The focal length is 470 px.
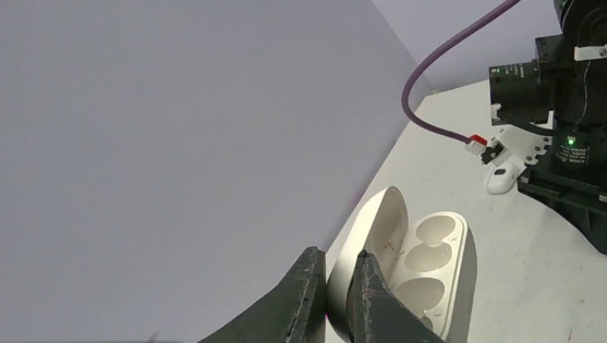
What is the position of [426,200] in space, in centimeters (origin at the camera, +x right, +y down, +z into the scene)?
(21.3, 5.1, 79.3)

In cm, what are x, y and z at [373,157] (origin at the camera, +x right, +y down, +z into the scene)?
(15.0, -2.9, 99.6)

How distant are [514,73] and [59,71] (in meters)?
0.592

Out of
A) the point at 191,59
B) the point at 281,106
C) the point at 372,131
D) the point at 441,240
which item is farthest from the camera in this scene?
the point at 372,131

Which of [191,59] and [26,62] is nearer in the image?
[26,62]

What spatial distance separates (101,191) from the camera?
71.1cm

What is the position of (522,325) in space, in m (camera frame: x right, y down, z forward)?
(0.246, 0.172, 0.492)

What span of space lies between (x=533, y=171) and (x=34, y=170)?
2.049ft

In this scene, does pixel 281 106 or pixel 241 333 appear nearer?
pixel 241 333

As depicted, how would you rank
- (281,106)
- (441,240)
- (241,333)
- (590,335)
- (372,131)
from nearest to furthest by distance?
(241,333), (441,240), (590,335), (281,106), (372,131)

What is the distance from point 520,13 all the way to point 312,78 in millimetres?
402

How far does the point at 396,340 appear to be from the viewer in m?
0.078

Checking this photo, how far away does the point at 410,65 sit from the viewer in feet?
3.546

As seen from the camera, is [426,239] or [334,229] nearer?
[426,239]

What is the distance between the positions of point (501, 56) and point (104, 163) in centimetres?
75.1

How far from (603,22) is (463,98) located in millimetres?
608

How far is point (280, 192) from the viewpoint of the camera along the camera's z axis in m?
0.868

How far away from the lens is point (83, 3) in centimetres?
71.8

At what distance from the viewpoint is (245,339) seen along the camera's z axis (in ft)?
0.261

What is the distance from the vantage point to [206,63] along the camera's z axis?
32.00 inches

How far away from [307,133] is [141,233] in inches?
13.80

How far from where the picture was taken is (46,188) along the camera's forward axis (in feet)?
2.208

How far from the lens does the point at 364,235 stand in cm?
14.6
